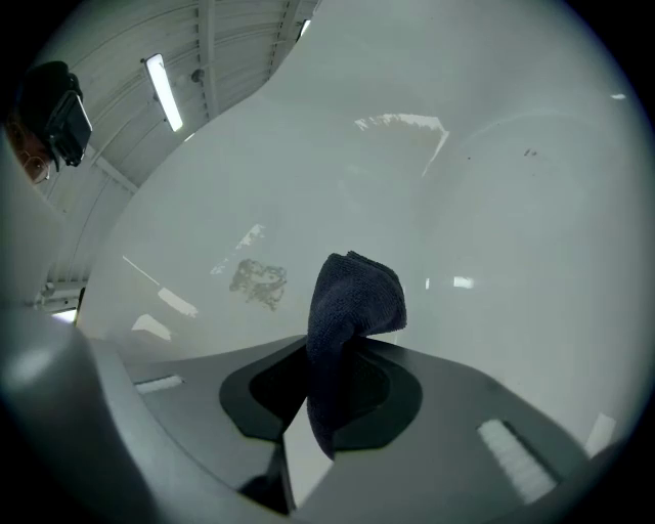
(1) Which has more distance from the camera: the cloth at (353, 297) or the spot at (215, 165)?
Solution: the spot at (215, 165)
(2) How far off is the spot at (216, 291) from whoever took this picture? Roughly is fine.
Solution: 15 cm
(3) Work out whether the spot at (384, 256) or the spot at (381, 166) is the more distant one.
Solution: the spot at (381, 166)
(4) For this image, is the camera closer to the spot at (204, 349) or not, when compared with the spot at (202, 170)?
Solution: yes
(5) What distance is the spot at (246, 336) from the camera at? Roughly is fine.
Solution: 15 cm
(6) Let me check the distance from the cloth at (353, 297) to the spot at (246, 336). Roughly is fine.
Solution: 14 cm
